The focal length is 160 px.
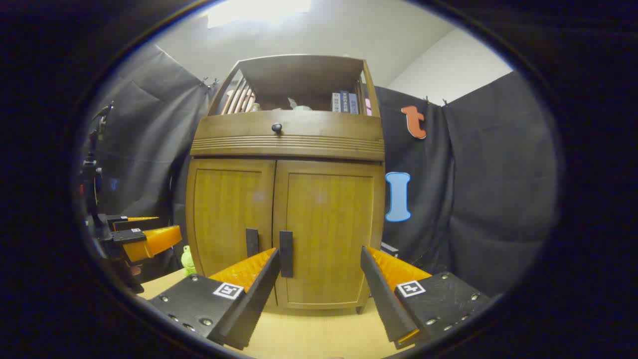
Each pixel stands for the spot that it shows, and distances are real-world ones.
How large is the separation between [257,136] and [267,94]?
626 millimetres

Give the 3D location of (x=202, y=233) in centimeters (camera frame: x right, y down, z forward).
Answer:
(-32.4, 15.5, 33.1)

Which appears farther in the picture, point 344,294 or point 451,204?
point 451,204

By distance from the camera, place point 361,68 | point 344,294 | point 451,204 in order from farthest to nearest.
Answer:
point 451,204
point 361,68
point 344,294

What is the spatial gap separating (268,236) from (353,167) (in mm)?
278

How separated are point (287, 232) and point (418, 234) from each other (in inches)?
32.83

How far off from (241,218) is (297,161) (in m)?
0.21

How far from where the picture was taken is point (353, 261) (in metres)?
0.35

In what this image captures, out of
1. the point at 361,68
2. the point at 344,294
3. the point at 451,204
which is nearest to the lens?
the point at 344,294

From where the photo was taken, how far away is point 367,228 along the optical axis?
0.36 meters

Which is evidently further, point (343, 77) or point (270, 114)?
point (343, 77)

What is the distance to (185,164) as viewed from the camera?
0.68 metres

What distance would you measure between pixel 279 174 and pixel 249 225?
159 millimetres

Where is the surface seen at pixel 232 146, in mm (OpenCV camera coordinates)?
(-226, -108, 356)

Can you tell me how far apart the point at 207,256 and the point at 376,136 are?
0.60 m

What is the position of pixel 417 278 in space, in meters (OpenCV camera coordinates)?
(0.070, 0.078, 0.078)

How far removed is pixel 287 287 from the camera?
33.3 centimetres

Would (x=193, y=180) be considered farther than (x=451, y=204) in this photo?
No

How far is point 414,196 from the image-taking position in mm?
837

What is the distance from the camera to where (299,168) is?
37.0 cm

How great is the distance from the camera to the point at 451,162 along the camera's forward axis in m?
0.79

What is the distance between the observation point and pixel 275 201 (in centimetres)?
35.8

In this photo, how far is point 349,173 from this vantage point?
37.5 cm
